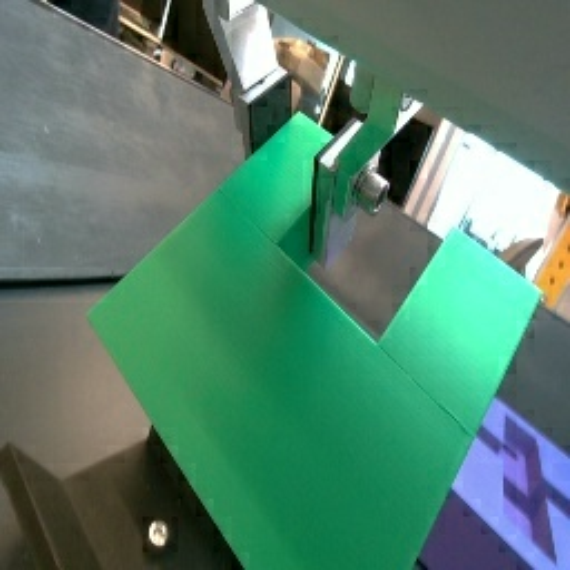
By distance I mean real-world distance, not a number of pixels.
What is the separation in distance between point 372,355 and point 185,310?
5.6 cm

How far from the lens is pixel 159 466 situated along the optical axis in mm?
203

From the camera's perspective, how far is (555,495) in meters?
0.306

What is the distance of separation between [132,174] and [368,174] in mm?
322

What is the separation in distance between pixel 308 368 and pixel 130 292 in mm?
59

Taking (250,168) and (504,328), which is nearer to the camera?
(504,328)

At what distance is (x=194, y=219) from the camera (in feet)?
0.395

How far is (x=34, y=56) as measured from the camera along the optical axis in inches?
12.15

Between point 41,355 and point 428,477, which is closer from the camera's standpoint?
point 428,477

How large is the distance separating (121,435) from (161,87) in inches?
13.23

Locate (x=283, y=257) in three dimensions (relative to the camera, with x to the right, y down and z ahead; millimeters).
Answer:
(2, -7, 112)

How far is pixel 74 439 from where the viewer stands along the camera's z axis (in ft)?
0.655

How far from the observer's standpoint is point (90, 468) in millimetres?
184

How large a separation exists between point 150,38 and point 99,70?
311.7 centimetres

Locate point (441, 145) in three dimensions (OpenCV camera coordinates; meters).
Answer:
(0.323, -0.206, 0.683)

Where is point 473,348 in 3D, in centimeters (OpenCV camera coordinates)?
(5.5, 1.4, 9.7)

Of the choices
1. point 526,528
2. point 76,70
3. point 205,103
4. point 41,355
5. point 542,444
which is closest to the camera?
point 41,355

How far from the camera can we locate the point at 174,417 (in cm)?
9.3

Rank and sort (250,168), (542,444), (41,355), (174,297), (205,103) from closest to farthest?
(174,297) < (250,168) < (41,355) < (542,444) < (205,103)

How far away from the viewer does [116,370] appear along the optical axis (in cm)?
25.3

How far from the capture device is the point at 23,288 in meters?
0.270

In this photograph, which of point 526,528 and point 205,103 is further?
point 205,103
